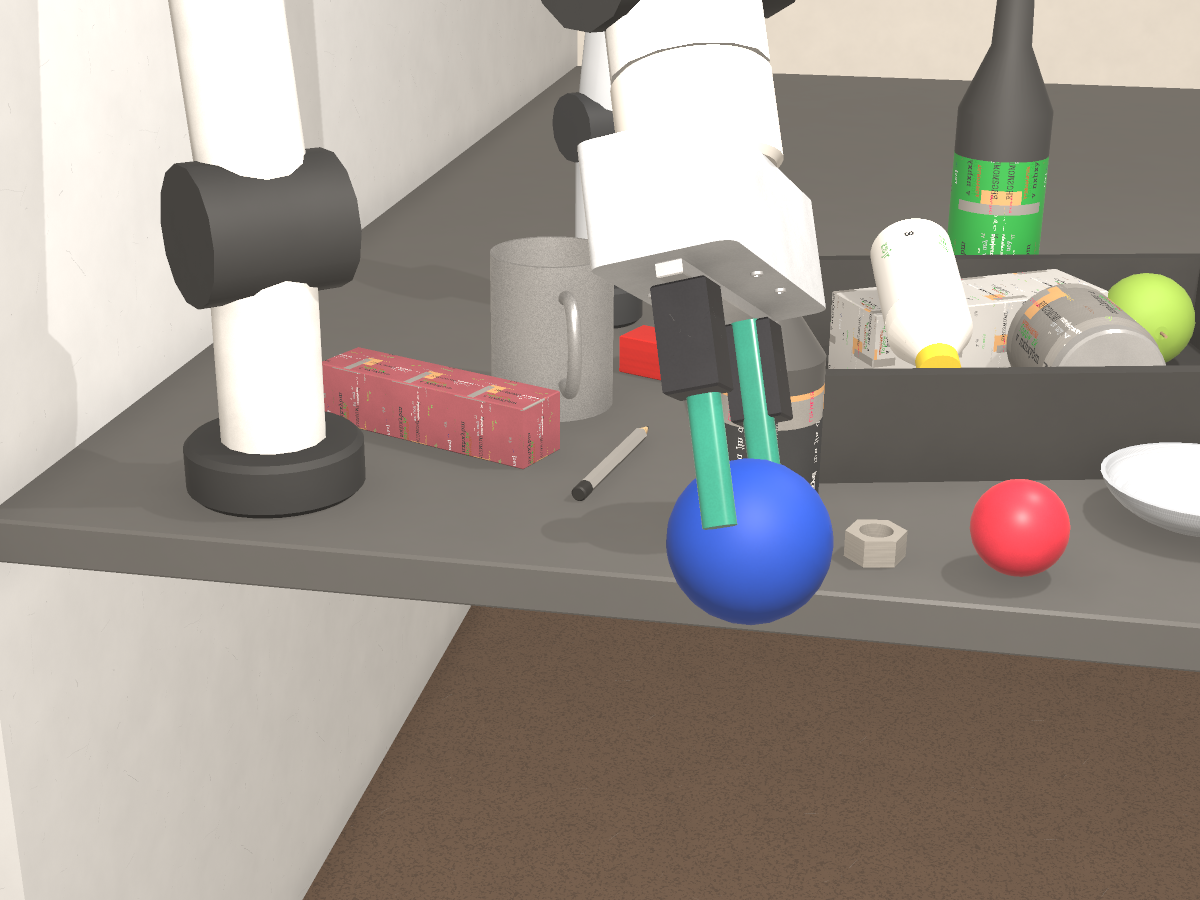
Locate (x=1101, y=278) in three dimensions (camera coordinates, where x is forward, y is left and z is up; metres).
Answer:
(1.387, -0.408, 0.140)

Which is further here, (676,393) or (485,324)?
(485,324)

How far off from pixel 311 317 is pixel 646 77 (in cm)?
42.8

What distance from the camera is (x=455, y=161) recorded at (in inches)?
81.86

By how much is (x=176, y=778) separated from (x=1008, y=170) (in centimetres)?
83.4

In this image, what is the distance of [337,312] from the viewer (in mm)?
1482

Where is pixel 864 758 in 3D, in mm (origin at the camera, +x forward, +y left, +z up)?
(1991, -309, -360)

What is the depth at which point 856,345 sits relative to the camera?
1.273 meters

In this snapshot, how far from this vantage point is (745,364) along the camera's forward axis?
728 millimetres

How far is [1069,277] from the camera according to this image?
1.340 metres

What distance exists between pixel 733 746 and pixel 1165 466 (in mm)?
980

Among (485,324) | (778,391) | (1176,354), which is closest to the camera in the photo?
(778,391)

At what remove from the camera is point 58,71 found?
1115 millimetres

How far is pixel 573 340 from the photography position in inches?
46.19

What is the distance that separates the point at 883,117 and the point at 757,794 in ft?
3.259

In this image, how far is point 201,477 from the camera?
106.7 cm

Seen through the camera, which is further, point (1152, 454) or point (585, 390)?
point (585, 390)
